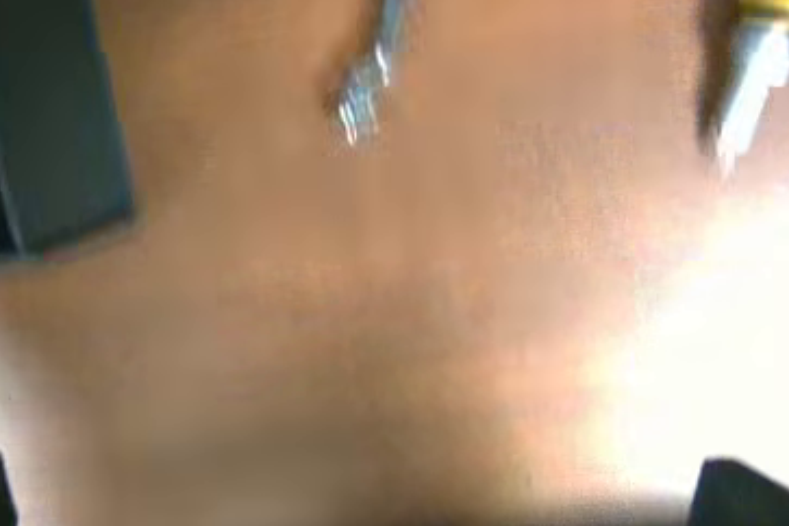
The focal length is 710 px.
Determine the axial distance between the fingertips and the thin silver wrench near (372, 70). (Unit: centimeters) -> The thin silver wrench near (372, 70): 21.6cm.
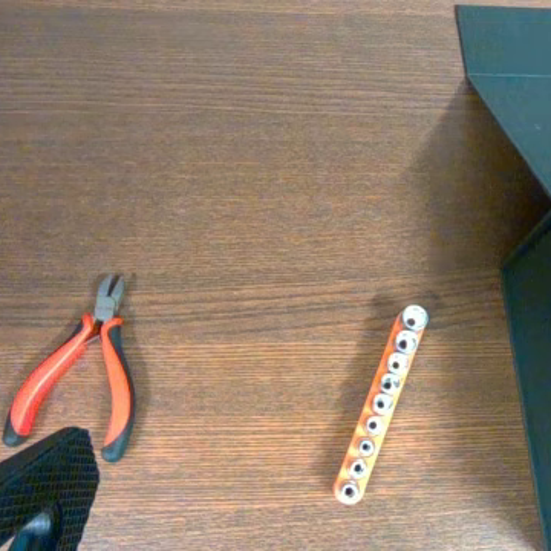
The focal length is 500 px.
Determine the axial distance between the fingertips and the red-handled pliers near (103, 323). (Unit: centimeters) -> The red-handled pliers near (103, 323): 18.3cm.
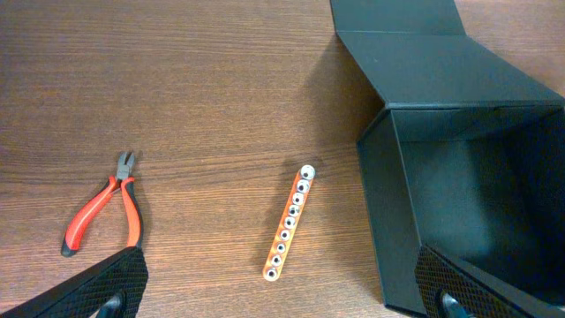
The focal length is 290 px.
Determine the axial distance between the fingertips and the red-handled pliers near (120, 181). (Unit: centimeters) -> The red-handled pliers near (120, 181): 17.6cm.
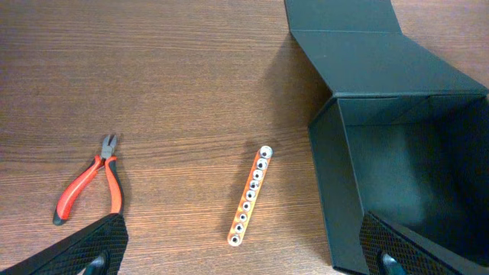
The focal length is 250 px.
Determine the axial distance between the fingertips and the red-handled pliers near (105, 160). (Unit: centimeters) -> The red-handled pliers near (105, 160): 17.6cm.
